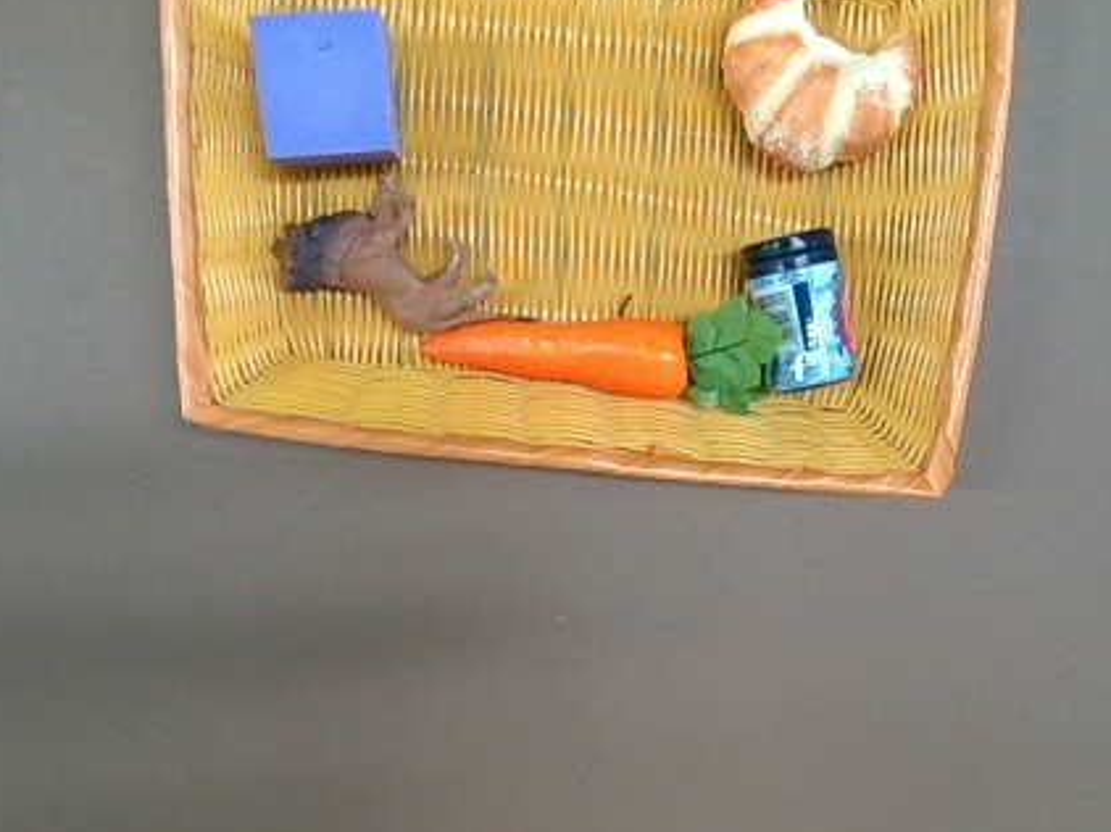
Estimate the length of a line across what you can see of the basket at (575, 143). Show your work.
Actual span ≈ 39.4 cm
Edge pixels: (169, 197), (996, 197)
Span in pixels = 996 - 169 = 827 px
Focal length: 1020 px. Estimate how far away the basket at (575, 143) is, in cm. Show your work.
Depth = focal length · actual span / span in pixels = 1020 · 39.4 / 827 = 48.6 cm
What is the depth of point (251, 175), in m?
0.514
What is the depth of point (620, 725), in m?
0.612
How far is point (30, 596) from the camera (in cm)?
57.8
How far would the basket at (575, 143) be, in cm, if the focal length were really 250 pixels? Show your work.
Depth = focal length · actual span / span in pixels = 250 · 39.4 / 827 = 11.9 cm
